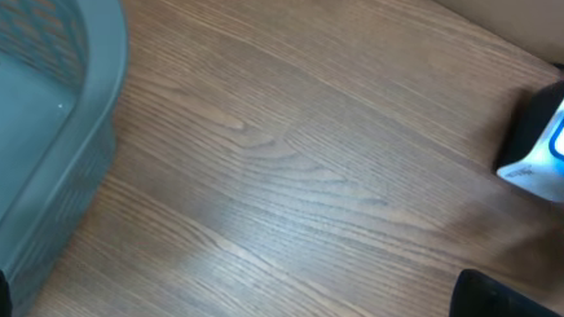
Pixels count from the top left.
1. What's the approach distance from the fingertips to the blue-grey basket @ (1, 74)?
36.6 cm
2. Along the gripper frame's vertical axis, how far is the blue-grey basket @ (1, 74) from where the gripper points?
down 5.7 cm
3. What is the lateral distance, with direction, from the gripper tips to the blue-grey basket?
left 23.9 cm
